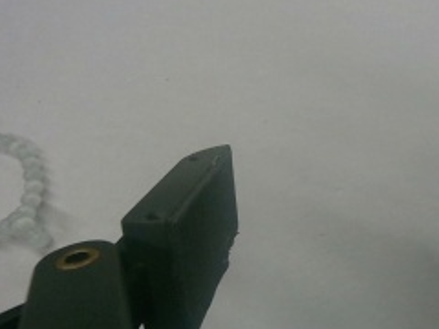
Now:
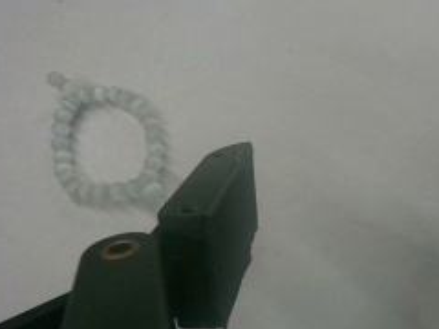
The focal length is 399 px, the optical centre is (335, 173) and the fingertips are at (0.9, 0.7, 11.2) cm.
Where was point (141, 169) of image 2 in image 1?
[17, 207]
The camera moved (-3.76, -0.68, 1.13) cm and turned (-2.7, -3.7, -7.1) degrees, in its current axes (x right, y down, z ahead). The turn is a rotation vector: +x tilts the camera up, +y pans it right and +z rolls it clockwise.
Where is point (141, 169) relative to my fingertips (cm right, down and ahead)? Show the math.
In image 1: (17, 207)
Lens distortion: small
With the camera's turn undone = (17, 207) rotated by (2.7, 3.7, 7.1) degrees = (57, 151)
Shift in x = 57 - 141 = -84 px
Pixels from centre = 57 - 335 = -278 px
Depth = (focal length · move right - pixels from centre · move ahead) / shift = (399 · (-3.76) - (-278) · 1.13) / (-84) = (-1500.24 - (-314.14)) / (-84) = -1186.1 / (-84) = 14.1 cm
Right of the camera = (x - centre x) · depth / focal length = (141 - 335) · 14.1 / 399 = -6.9 cm
Down from the camera = (y - centre y) · depth / focal length = (169 - 173) · 14.1 / 399 = -0.1 cm
From the fingertips = (right, down, depth) - fingertips = (-6.9, -0.1, 14.1) - (0.9, 0.7, 11.2) = (-7.8, -0.8, 2.9) cm
Between the fingers? no
